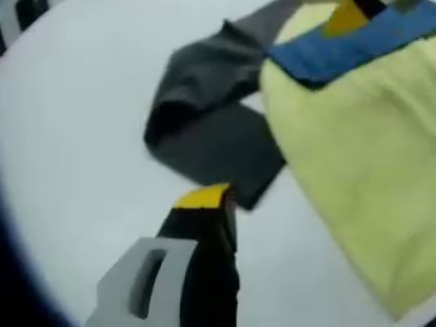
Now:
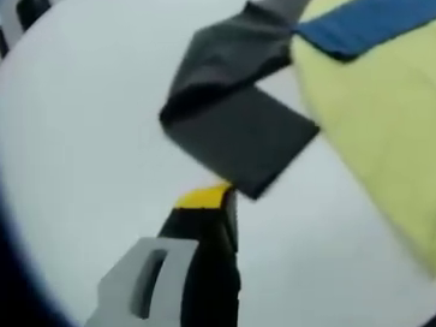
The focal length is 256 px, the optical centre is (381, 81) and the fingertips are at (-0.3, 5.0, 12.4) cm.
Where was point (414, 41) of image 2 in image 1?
[391, 65]
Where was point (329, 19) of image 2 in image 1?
[304, 42]
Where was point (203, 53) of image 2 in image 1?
[180, 72]
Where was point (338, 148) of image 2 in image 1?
[302, 184]
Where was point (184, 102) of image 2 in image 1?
[164, 121]
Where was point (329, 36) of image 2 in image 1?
[301, 61]
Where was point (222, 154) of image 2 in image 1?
[202, 173]
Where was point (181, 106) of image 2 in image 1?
[162, 124]
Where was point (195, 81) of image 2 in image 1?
[170, 101]
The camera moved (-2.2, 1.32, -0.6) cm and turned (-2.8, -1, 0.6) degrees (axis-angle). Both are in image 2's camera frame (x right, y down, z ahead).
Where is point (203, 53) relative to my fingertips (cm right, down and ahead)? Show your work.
Match in image 1: (180, 72)
Lens distortion: too large to triangulate
Depth by eye ≈ 23.7 cm
Right of the camera ≈ -20.2 cm
Down from the camera ≈ -3.2 cm
From the fingertips = (right, down, depth) - fingertips = (-20.2, -3.2, 23.7) - (-0.3, 5.0, 12.4) = (-19.9, -8.2, 11.3) cm
Between the fingers? no
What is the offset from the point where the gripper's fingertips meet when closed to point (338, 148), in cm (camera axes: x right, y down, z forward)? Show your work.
Match in image 1: (302, 184)
Lens distortion: too large to triangulate
Depth by eye ≈ 19.8 cm
Right of the camera ≈ -3.5 cm
Down from the camera ≈ 5.3 cm
From the fingertips = (right, down, depth) - fingertips = (-3.5, 5.3, 19.8) - (-0.3, 5.0, 12.4) = (-3.2, 0.3, 7.4) cm
Between the fingers? no
